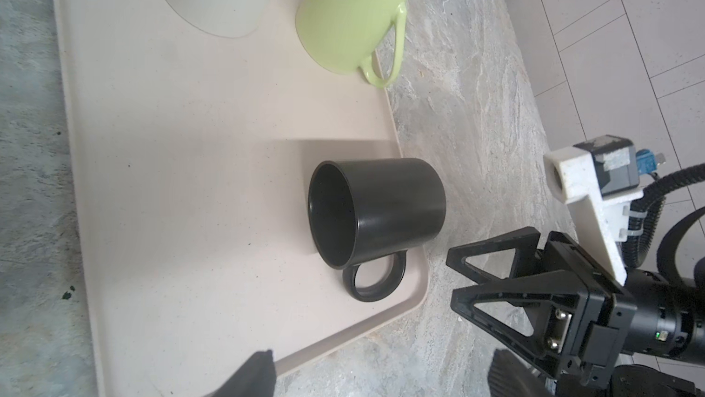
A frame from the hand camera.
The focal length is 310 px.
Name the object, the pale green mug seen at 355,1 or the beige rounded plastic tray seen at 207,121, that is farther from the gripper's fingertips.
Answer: The pale green mug.
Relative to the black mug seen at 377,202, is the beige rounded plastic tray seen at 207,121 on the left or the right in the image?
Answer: Left.
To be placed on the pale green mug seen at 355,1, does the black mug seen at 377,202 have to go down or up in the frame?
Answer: Up.
